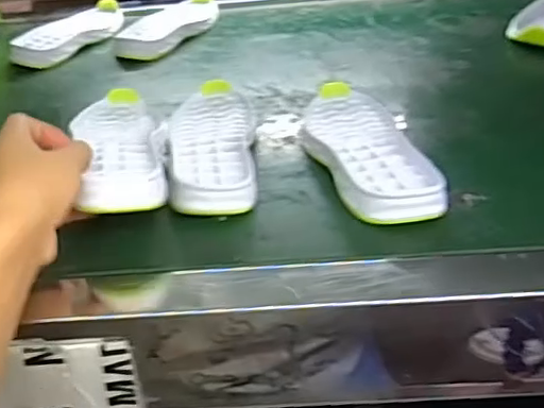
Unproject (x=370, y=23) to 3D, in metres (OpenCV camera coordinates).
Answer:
(0.121, -0.231, 0.873)

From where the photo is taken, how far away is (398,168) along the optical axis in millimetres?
527

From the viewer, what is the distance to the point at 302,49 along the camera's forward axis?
2.631ft

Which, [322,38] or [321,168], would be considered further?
[322,38]

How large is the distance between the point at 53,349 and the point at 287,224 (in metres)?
0.195

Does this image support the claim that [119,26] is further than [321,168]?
Yes

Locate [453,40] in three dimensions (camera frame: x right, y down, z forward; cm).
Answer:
(20.9, -19.2, 81.6)

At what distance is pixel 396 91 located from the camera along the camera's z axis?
70.8 cm

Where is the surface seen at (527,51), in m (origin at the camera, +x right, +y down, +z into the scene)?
(0.290, -0.175, 0.811)

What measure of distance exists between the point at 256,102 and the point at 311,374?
43.2 cm

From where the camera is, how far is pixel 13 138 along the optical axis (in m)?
0.423

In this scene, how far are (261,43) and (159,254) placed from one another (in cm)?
42.8

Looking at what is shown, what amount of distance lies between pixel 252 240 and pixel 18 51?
0.504 meters

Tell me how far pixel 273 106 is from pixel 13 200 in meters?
0.353

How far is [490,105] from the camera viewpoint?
0.661 meters

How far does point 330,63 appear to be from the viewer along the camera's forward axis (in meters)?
0.768

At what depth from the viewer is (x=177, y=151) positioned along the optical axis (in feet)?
1.825

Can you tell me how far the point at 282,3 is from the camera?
97.5 centimetres

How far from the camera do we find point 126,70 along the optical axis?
30.93 inches

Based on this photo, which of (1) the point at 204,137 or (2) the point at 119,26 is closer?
(1) the point at 204,137

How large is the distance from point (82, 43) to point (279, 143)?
0.379 metres
